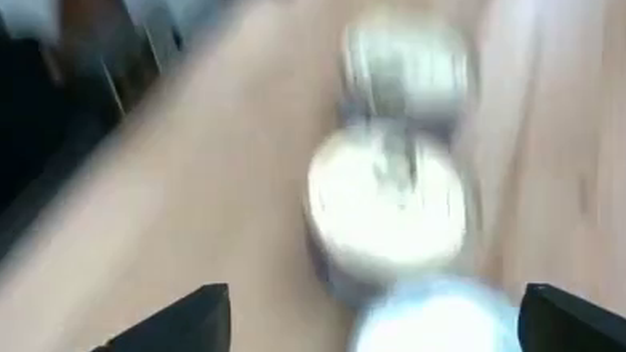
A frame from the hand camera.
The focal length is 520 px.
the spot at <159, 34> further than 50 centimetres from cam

no

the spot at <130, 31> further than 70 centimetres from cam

no

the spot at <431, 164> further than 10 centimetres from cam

yes

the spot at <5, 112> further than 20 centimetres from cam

yes

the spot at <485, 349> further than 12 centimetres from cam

yes

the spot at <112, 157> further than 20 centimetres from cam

yes

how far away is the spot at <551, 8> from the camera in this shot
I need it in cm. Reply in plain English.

Roughly 43.7 centimetres.

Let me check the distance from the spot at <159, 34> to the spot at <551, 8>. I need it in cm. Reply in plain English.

Approximately 31.5 centimetres.

